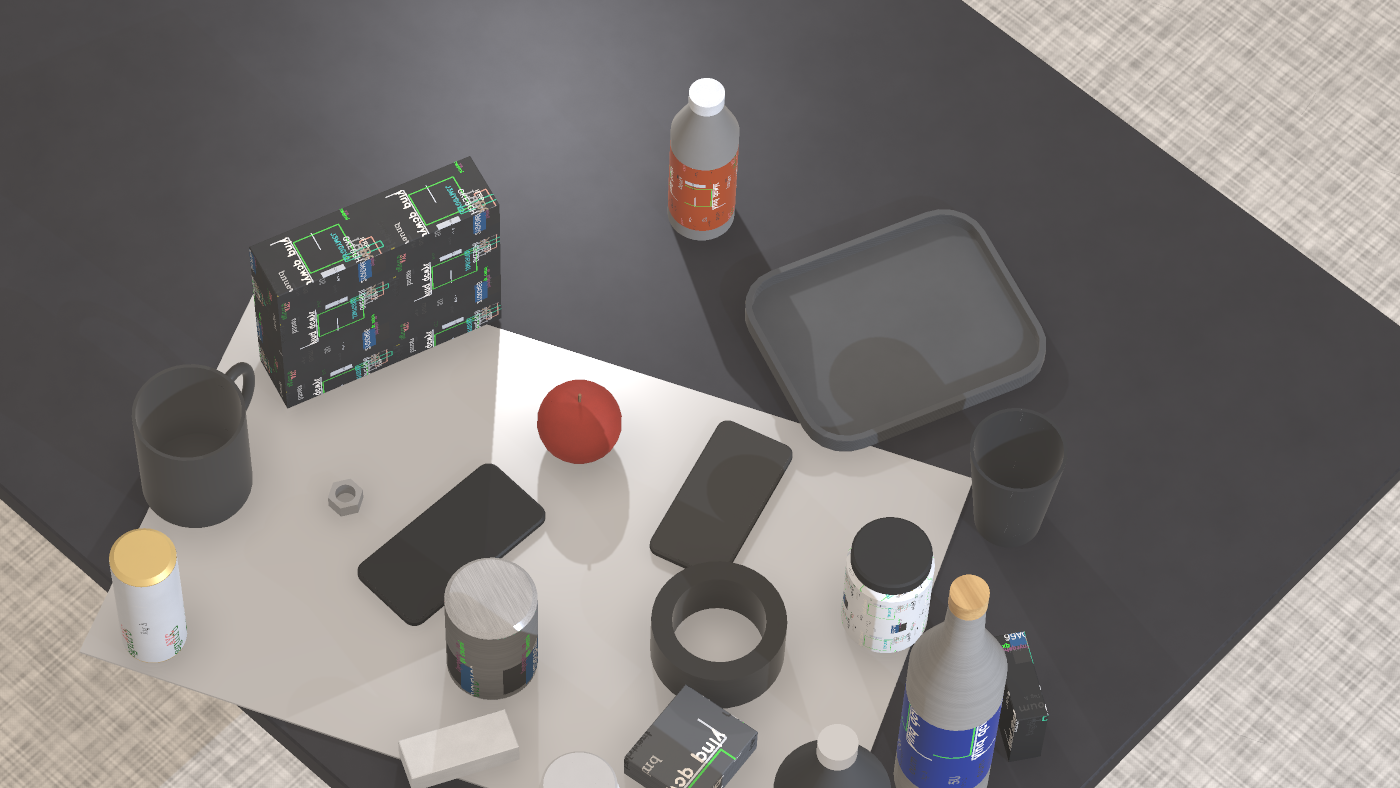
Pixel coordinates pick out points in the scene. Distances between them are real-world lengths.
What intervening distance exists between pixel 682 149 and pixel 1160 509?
499 mm

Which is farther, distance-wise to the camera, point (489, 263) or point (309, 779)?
point (309, 779)

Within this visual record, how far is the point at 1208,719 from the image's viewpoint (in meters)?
4.603

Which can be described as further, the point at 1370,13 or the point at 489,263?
the point at 1370,13

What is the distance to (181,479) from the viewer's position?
3.757m

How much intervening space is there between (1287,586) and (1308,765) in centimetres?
77.9

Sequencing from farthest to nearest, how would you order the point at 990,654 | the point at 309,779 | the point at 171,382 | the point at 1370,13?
1. the point at 1370,13
2. the point at 309,779
3. the point at 171,382
4. the point at 990,654

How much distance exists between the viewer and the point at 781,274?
12.969 feet

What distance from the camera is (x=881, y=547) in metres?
3.704

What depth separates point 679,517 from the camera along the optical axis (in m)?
3.832

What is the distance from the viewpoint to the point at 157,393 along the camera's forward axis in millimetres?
3791

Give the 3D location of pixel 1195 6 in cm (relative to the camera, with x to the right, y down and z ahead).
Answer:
(54.0, -42.2, 506.4)

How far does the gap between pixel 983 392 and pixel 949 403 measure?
32 mm

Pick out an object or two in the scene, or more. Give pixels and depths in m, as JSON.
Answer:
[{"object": "jar", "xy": [887, 585], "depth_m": 3.687}]

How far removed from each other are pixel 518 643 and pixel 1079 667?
18.30 inches

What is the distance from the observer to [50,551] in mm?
4667

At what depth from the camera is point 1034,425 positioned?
3787 millimetres

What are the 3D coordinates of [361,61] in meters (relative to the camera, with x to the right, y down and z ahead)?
(-0.297, -0.292, 4.078)
